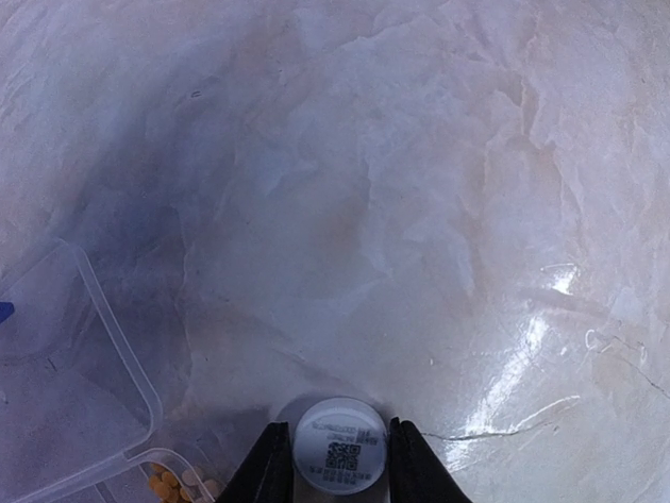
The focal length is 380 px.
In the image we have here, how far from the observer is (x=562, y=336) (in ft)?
0.330

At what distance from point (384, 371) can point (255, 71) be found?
0.105 metres

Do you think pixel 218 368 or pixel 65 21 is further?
pixel 65 21

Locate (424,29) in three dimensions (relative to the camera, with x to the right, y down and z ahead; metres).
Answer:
(0.033, -0.081, 0.118)

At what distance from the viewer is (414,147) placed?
0.364 feet

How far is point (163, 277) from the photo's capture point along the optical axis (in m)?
0.107

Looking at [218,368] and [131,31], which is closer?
[218,368]

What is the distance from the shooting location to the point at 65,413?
0.330 feet

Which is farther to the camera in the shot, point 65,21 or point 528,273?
point 65,21

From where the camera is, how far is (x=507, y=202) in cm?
10.8

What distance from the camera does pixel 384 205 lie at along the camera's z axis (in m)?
0.108

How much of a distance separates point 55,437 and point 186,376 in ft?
0.216

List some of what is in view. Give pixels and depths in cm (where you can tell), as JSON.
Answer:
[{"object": "clear container", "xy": [121, 347]}, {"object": "counter", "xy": [419, 208], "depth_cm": 10.8}, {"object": "white disc", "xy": [334, 455], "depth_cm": 8.8}]

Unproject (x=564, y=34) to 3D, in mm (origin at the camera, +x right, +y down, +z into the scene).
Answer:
(95, -90, 118)

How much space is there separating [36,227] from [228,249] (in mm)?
83

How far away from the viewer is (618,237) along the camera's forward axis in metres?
0.104

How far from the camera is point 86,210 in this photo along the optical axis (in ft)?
0.366

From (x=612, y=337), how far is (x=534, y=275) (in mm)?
38
